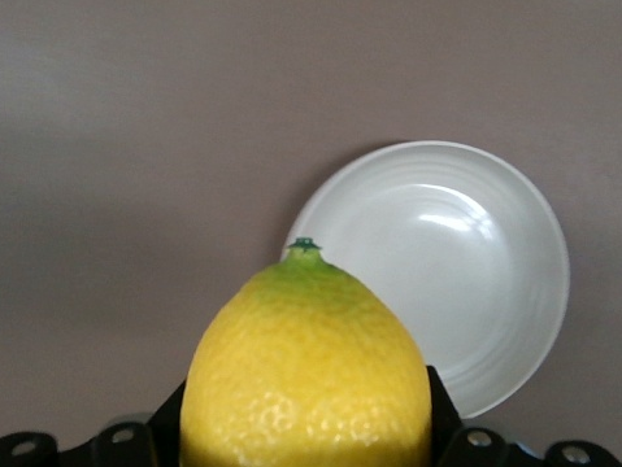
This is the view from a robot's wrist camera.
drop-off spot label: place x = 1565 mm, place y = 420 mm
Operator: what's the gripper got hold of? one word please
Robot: lemon
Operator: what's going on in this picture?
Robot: a yellow lemon with a green tip sits between black gripper fingers, with an empty white plate on a plain greyish-brown surface behind it.
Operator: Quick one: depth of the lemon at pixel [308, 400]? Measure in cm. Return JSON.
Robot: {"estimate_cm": 10.2}
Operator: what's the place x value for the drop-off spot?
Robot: 1565 mm
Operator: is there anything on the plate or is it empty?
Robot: it's empty
